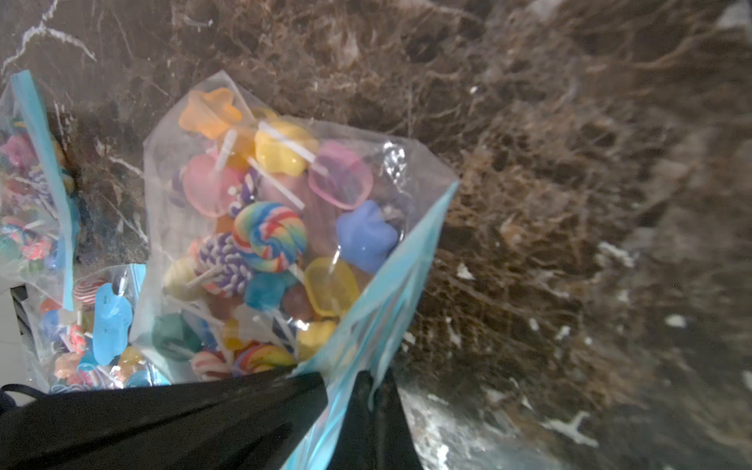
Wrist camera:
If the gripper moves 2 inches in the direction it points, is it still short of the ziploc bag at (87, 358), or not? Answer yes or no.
Yes
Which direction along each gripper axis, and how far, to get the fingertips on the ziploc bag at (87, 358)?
You'd move 228 millimeters left, 87 millimeters down and 80 millimeters forward.
